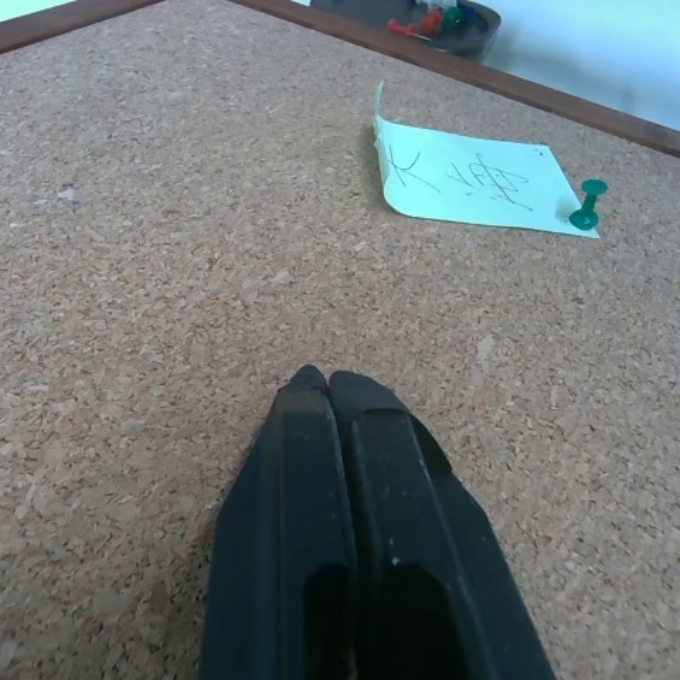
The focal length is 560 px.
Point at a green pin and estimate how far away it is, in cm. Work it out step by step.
Location: (591, 207)
Edges: (580, 229), (598, 180)
Size in pixels = √((598 - 580)² + (229 - 180)²) = 52 px
True size ≈ 1.5 cm
Depth = focal length · true size / size in pixels = 560 · 1.5 / 52 = 16.2 cm
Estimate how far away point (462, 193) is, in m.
0.17
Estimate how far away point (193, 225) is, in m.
0.14
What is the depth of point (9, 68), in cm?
18.3
